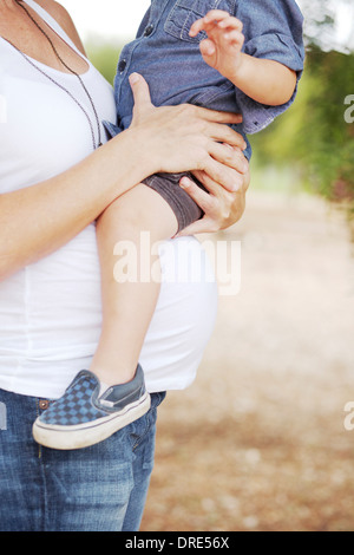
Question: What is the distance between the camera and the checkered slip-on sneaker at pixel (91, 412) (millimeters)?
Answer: About 1173 mm

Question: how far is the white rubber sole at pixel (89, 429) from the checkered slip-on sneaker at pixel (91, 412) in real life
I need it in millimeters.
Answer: About 23 mm

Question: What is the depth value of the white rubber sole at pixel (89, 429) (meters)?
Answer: About 1.159 m

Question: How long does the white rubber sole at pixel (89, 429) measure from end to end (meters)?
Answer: About 0.138 m

